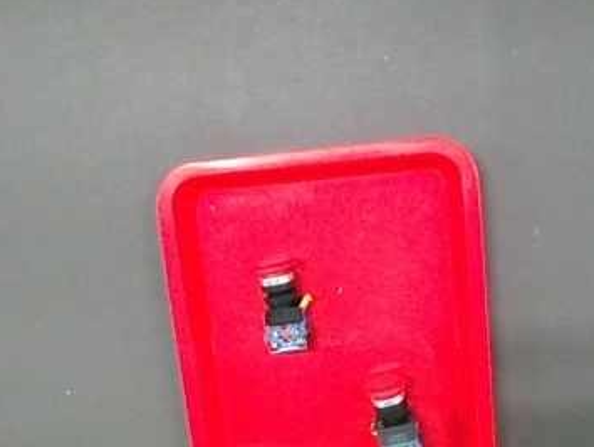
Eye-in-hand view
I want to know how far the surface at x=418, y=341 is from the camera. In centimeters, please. ~55.1 centimeters
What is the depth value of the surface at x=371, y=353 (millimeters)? ~559 millimeters
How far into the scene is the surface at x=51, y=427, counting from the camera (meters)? ~0.619 meters
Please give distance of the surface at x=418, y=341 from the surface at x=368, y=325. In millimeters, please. ~46 millimeters
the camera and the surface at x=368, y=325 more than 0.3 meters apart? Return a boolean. True
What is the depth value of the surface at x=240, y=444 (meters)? ~0.587 meters
